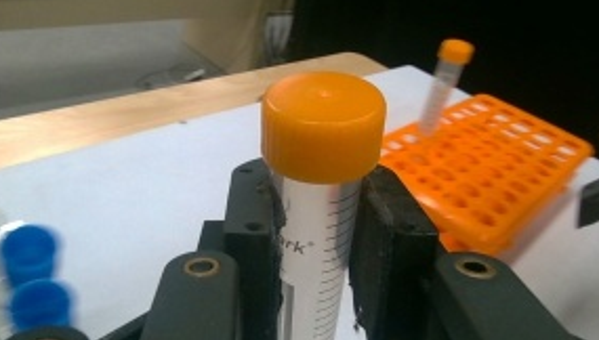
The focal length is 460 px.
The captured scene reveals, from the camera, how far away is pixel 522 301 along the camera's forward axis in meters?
0.066

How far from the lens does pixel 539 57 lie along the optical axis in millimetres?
1125

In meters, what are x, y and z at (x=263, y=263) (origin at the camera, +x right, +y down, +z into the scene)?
(-0.006, 0.016, 0.078)

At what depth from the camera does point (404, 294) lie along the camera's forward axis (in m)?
0.081

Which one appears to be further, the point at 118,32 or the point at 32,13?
the point at 118,32

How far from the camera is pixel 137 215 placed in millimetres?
321

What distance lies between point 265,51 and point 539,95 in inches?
46.40

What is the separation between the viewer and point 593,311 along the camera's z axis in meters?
0.346

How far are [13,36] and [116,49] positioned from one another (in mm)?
461

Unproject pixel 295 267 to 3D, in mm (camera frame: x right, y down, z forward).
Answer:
(-1, 21, 96)

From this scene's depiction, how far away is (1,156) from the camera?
368 millimetres

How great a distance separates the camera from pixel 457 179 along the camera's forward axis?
1.189ft

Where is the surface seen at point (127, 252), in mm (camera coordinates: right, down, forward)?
(-114, 55, 290)

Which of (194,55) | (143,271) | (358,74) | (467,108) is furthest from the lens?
(194,55)

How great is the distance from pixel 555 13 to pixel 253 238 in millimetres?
1210

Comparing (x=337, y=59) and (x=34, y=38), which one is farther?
(x=34, y=38)

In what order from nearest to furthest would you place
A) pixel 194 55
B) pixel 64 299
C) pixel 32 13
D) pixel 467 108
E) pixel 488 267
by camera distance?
pixel 488 267 → pixel 64 299 → pixel 467 108 → pixel 32 13 → pixel 194 55

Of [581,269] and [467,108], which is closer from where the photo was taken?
[581,269]

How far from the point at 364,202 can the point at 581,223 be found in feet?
0.785

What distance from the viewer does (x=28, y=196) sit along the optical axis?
310mm

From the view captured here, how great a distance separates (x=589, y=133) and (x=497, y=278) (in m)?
1.169

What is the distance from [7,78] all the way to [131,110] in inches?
62.51

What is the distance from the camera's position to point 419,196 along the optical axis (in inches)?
13.11
